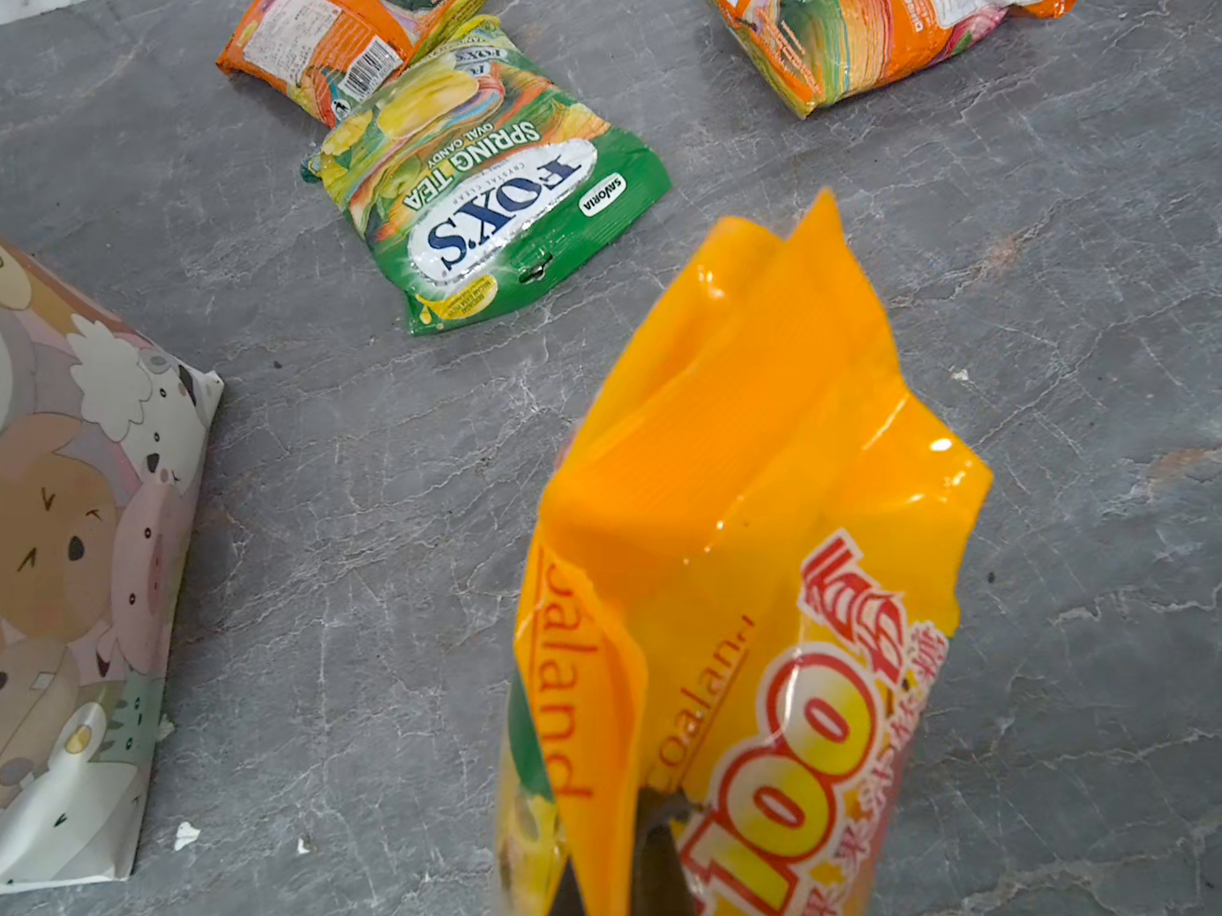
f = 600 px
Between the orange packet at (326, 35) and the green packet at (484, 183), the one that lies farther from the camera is the orange packet.
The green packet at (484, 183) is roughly 4.8 inches across.
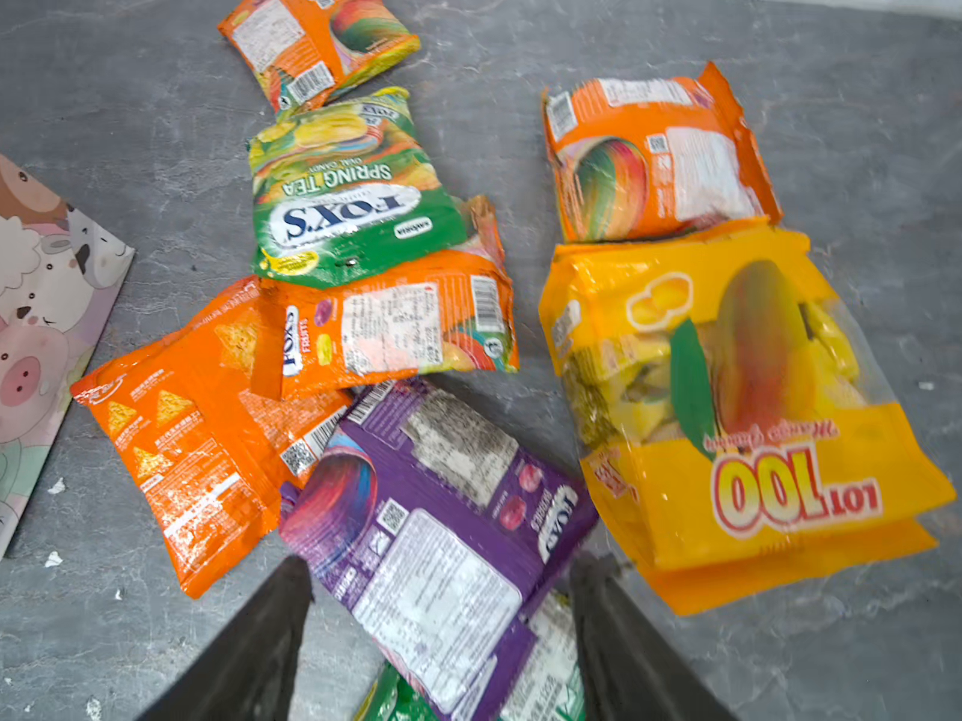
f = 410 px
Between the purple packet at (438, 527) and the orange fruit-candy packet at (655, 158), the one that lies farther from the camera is the orange fruit-candy packet.
